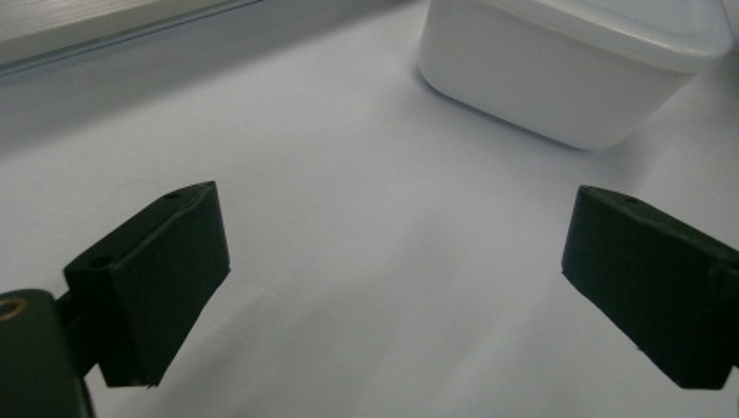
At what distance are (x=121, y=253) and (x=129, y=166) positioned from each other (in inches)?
3.96

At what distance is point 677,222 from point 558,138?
130 mm

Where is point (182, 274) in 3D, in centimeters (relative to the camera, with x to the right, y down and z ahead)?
(-3.8, 1.3, 7.6)

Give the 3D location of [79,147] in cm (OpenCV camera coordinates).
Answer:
(-11.3, -2.4, 14.6)

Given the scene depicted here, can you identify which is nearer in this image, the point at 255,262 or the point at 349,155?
the point at 255,262

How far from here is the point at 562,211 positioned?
0.172 meters

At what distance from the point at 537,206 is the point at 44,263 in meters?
0.188

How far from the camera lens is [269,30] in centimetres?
20.9

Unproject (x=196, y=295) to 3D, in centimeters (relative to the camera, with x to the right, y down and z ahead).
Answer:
(-3.8, 1.9, 8.2)

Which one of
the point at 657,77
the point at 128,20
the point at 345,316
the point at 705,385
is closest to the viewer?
the point at 705,385

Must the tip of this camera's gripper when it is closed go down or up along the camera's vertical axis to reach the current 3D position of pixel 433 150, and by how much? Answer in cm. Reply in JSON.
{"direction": "up", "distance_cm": 3.0}

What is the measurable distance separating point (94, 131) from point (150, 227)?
4.42 inches

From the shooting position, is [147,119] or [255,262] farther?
[147,119]

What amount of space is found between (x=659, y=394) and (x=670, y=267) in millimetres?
95

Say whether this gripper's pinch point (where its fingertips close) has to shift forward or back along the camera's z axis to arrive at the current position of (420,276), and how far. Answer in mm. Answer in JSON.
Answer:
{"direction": "forward", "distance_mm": 29}

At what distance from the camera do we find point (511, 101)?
7.32 inches

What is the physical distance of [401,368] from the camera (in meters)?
0.121

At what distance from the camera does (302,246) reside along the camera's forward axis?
5.48 inches

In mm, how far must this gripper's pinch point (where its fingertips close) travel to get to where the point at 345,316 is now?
41

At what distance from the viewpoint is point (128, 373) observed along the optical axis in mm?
64

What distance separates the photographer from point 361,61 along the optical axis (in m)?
0.208

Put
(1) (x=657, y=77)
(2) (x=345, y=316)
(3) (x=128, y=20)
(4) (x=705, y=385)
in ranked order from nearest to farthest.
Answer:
(4) (x=705, y=385)
(2) (x=345, y=316)
(1) (x=657, y=77)
(3) (x=128, y=20)

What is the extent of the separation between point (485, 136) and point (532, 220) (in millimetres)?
50

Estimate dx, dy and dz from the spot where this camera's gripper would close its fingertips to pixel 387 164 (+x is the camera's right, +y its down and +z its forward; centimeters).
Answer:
(-0.2, -2.2, 5.7)

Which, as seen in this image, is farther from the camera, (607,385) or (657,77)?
(657,77)

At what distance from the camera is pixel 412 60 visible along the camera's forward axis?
0.216m

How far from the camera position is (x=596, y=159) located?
196mm
